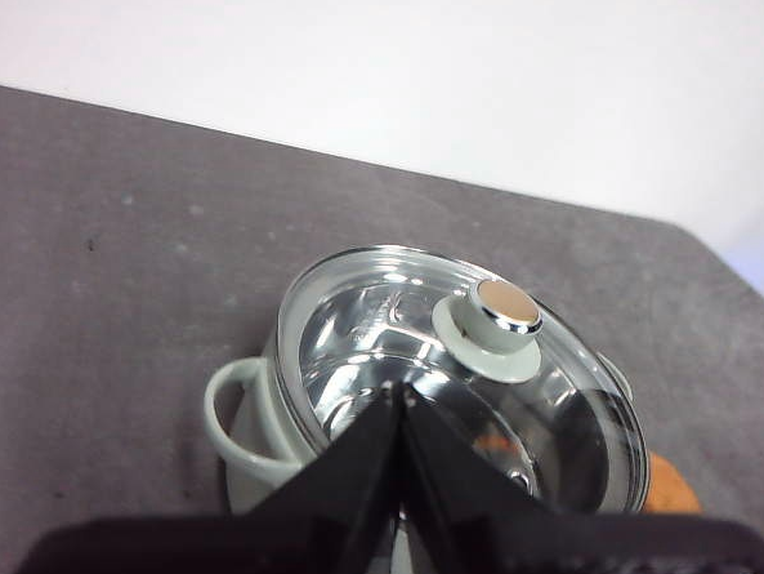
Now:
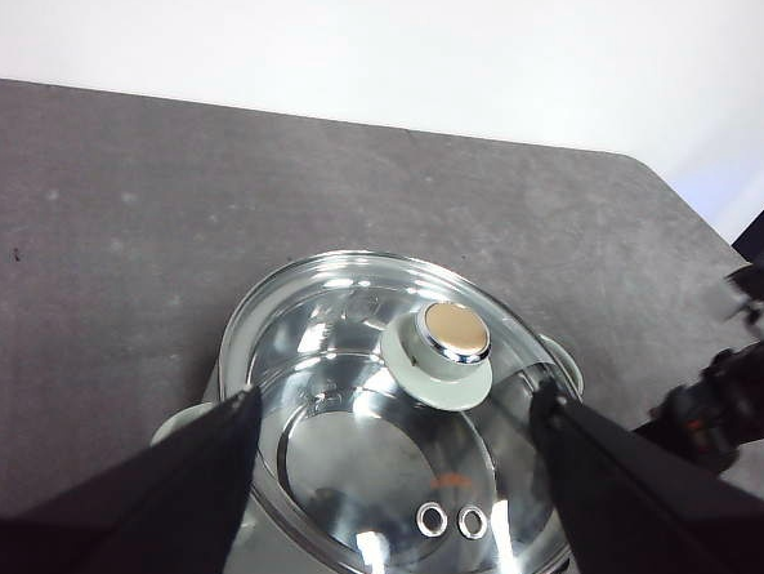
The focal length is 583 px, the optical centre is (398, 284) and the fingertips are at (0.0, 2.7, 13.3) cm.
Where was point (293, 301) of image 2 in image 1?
[347, 286]
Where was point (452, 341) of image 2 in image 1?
[504, 311]
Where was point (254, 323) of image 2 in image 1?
[312, 299]
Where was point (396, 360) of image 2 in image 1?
[447, 332]
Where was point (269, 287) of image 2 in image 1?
[327, 267]
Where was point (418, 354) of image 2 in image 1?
[469, 324]
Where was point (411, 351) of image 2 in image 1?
[462, 323]
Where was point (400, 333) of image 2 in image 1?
[451, 309]
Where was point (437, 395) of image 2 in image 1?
[487, 365]
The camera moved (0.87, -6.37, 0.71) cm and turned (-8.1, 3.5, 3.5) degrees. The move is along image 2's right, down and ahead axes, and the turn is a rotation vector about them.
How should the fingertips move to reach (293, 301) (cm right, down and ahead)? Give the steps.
Same point in image 1: (347, 286)
Lens distortion: small
Without the rotation = (347, 286) rotated by (8.1, -3.5, -3.5) degrees = (308, 207)
Parallax in y = 207 - 301 = -94 px
Pixels from centre = 207 - 284 = -77 px
Depth = (focal length * move down - pixels from centre * move ahead) / parallax = (583 * (-6.37) - (-77) * 0.71) / (-94) = (-3713.71 - (-54.67)) / (-94) = -3659.04 / (-94) = 38.9 cm
Right of the camera = (x - centre x) * depth / focal length = (293 - 398) * 38.9 / 583 = -7.0 cm
Down from the camera = (y - centre y) * depth / focal length = (301 - 284) * 38.9 / 583 = 1.1 cm
From the fingertips = (right, down, depth) - fingertips = (-7.0, 1.1, 38.9) - (0.0, 2.7, 13.3) = (-7.0, -1.6, 25.6) cm
Between the fingers? no
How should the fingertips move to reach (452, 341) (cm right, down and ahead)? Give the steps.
Same point in image 1: (504, 311)
Lens distortion: small
Without the rotation = (504, 311) rotated by (8.1, -3.5, -3.5) degrees = (467, 223)
Parallax in y = 223 - 341 = -118 px
Pixels from centre = 223 - 284 = -61 px
Depth = (focal length * move down - pixels from centre * move ahead) / parallax = (583 * (-6.37) - (-61) * 0.71) / (-118) = (-3713.71 - (-43.31)) / (-118) = -3670.4 / (-118) = 31.1 cm
Right of the camera = (x - centre x) * depth / focal length = (452 - 398) * 31.1 / 583 = 2.9 cm
Down from the camera = (y - centre y) * depth / focal length = (341 - 284) * 31.1 / 583 = 3.0 cm
From the fingertips = (right, down, depth) - fingertips = (2.9, 3.0, 31.1) - (0.0, 2.7, 13.3) = (2.9, 0.3, 17.8) cm
Between the fingers? no
